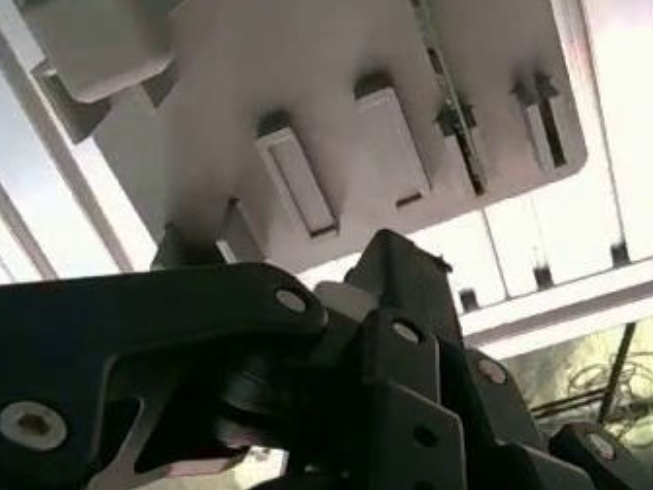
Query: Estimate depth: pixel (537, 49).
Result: About 0.336 meters
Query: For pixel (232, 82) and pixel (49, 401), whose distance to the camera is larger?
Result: Pixel (232, 82)
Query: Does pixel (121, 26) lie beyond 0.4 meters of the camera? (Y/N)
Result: N
